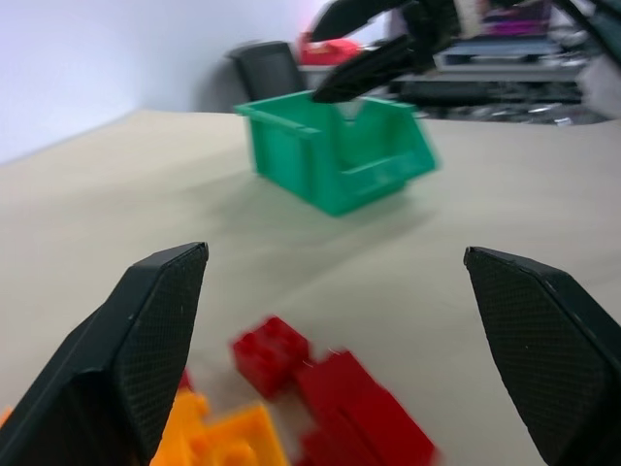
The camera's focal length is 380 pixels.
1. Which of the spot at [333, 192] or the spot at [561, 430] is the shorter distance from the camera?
The spot at [561, 430] is nearer the lens.
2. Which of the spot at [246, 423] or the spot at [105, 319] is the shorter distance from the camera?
The spot at [105, 319] is nearer the lens.
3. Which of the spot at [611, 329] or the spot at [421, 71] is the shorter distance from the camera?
The spot at [611, 329] is nearer the lens.
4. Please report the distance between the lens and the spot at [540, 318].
Estimated at 7.1 centimeters.
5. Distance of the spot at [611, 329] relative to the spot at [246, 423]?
About 13.3 centimeters, straight-line.
